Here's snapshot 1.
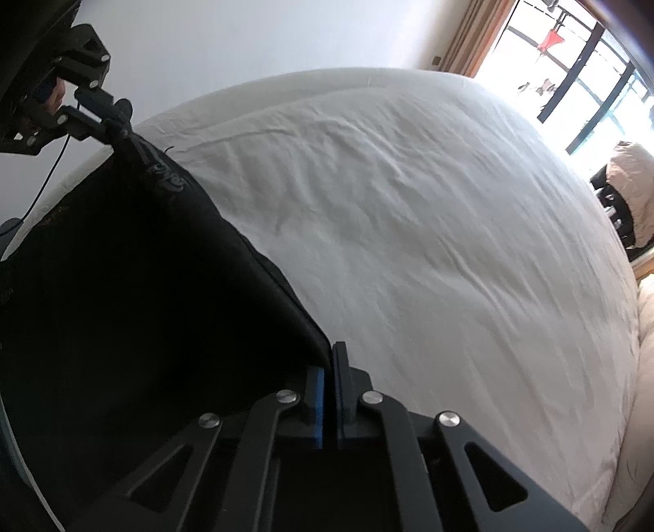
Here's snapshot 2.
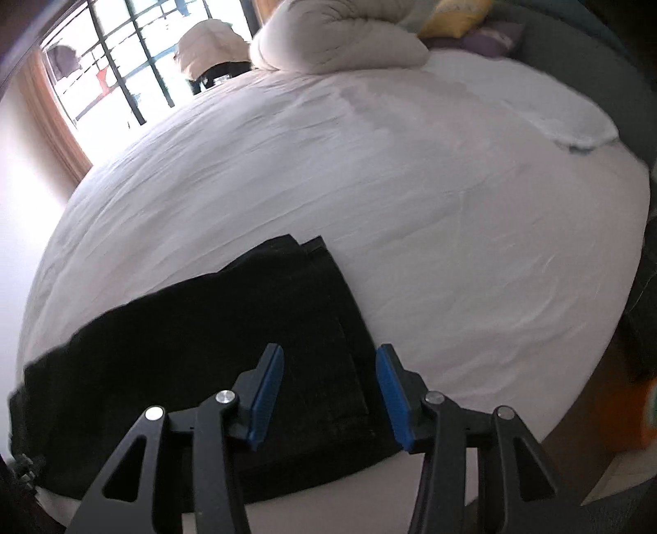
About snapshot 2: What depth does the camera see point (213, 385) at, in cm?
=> 19.3 centimeters
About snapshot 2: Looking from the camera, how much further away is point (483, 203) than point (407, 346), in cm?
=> 6.7 centimeters
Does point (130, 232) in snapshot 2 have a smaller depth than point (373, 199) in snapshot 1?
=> No
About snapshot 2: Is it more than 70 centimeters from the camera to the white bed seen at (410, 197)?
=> No
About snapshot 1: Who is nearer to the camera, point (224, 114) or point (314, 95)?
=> Point (224, 114)
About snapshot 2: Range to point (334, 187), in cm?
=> 30.8 centimeters
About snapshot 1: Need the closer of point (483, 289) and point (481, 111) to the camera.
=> Point (483, 289)
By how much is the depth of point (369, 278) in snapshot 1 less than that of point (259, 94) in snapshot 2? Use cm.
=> 43.2 centimeters
